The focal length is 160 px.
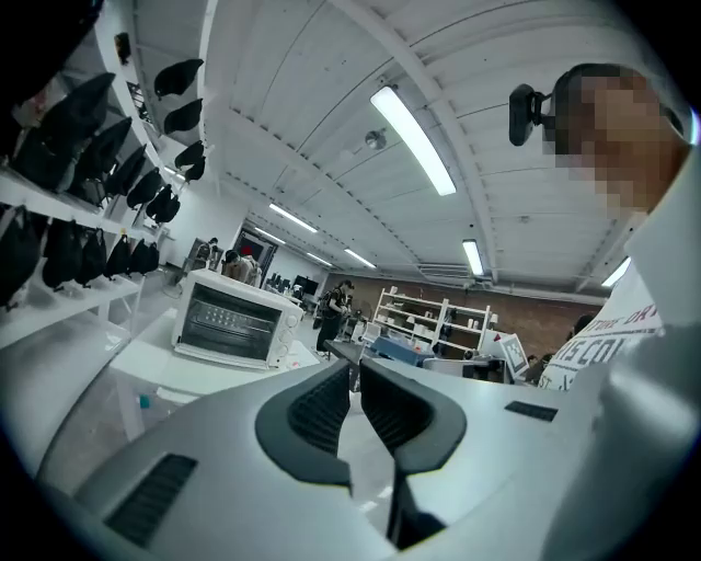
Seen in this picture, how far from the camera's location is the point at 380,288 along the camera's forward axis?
5.01 m

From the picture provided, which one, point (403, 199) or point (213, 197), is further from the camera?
point (213, 197)

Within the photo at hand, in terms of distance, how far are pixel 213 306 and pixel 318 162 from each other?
249.7cm

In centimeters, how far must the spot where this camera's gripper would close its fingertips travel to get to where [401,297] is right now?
468.5

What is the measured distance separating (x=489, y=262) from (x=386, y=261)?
2.84 meters

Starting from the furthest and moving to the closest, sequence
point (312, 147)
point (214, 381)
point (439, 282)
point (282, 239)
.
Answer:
point (282, 239), point (439, 282), point (312, 147), point (214, 381)

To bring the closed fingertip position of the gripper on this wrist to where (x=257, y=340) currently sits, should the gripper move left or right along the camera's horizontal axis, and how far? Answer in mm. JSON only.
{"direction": "left", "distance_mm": 371}

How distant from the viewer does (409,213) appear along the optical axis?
2.65 m

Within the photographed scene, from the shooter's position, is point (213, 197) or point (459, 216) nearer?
point (459, 216)

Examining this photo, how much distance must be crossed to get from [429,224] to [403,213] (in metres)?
0.51

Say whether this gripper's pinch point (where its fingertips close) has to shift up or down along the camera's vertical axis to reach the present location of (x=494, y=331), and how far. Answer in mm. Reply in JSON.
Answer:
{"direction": "down", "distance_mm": 1046}

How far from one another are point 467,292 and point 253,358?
4499 mm

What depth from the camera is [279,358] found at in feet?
1.92

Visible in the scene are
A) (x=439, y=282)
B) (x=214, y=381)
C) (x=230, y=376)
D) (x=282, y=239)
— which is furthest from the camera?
(x=282, y=239)

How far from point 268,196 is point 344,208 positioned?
2.03m

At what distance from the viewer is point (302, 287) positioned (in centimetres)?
490.6

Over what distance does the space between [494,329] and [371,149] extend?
13.348 feet

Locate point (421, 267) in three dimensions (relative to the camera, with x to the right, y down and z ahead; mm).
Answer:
(1862, -284, 4260)

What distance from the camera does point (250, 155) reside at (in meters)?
2.25

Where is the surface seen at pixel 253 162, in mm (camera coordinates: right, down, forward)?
(-1840, -2169, 2454)

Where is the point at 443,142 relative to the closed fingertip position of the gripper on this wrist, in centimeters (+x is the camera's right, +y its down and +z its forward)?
(90.4, -141.4, 114.8)

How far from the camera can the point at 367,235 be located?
12.971ft

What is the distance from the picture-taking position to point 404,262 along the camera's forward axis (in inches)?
180.83

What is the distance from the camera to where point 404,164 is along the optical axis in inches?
68.63

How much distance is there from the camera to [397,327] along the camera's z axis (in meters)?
4.30

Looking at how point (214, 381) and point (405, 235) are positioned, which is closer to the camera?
point (214, 381)

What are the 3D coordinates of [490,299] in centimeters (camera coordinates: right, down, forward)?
(325.2, 50.2, 322.2)
